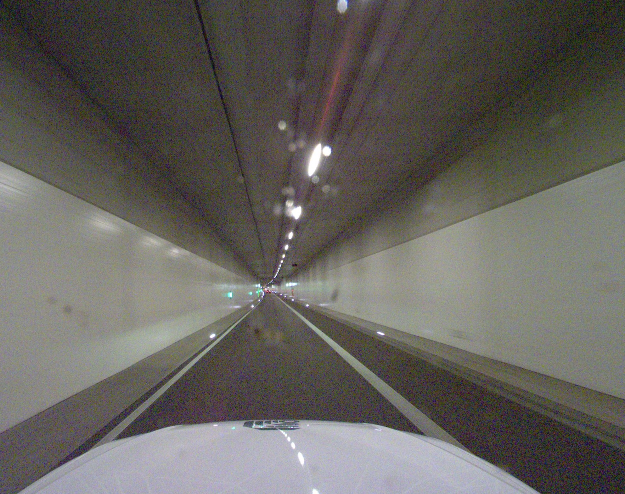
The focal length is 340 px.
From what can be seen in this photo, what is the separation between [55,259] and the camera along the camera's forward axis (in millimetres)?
4377

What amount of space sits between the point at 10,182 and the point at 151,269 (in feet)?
15.2

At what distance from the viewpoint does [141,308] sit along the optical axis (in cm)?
727

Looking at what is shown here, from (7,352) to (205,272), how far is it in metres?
11.8

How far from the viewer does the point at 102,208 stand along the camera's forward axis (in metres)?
5.87

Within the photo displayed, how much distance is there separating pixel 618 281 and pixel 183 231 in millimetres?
10766

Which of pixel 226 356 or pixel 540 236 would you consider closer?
pixel 540 236

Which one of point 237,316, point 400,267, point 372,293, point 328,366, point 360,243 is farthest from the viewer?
point 237,316

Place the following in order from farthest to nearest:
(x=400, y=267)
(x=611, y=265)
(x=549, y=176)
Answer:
(x=400, y=267), (x=549, y=176), (x=611, y=265)

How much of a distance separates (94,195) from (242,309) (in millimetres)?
24150

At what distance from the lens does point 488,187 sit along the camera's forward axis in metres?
7.79

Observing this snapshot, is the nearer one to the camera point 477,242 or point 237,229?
point 477,242

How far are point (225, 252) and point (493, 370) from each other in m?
18.5

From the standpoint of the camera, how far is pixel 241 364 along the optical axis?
701 cm

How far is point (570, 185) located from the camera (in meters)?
5.84

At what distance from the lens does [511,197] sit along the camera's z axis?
707cm

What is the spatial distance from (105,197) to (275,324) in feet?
36.7

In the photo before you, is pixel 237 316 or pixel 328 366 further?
pixel 237 316

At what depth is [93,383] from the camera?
16.5 feet

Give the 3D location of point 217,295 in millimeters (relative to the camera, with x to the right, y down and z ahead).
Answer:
(-5237, 2608, 17978)

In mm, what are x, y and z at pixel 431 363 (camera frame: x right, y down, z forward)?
(2416, 2422, 7318)

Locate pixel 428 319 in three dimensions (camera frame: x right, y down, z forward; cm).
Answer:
(327, 210, 1030)

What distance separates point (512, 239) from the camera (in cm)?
698
